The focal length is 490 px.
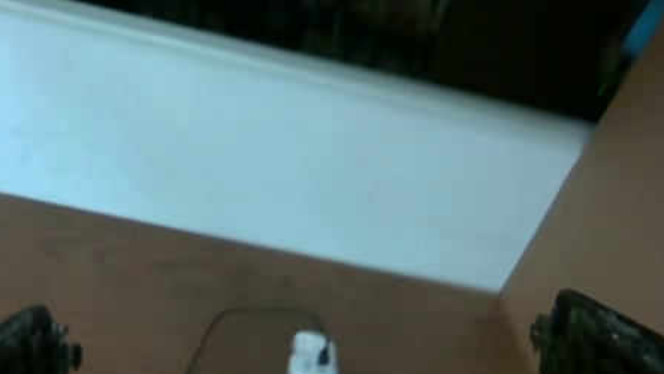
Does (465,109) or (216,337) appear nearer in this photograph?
(216,337)

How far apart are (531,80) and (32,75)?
0.985 meters

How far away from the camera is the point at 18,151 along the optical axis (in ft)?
2.639

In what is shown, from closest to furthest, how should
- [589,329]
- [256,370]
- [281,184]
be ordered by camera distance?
1. [589,329]
2. [256,370]
3. [281,184]

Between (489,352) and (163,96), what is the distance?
0.713m

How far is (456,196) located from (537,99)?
0.351 m

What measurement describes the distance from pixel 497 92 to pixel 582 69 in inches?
6.68

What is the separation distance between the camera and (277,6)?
0.993 m

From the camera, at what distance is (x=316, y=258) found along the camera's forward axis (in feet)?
3.170

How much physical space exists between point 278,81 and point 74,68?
0.327m

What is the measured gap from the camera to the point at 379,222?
37.17 inches

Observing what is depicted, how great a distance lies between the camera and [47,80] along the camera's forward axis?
0.736 meters

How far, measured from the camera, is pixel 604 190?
0.854m

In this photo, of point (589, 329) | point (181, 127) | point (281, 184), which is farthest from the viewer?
point (281, 184)

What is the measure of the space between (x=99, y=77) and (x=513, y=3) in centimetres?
81.8

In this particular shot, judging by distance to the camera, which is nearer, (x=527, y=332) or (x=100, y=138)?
(x=100, y=138)

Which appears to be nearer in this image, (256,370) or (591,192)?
(256,370)

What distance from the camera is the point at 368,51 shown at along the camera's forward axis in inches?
41.29

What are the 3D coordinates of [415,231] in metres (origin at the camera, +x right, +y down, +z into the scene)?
(0.158, 0.084, 0.963)

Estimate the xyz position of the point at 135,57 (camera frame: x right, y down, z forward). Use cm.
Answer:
(-30.9, -20.3, 72.8)

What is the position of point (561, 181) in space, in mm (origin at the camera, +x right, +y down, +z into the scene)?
(421, -11, 932)

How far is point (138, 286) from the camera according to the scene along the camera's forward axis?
794 millimetres

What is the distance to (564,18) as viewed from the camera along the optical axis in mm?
1031
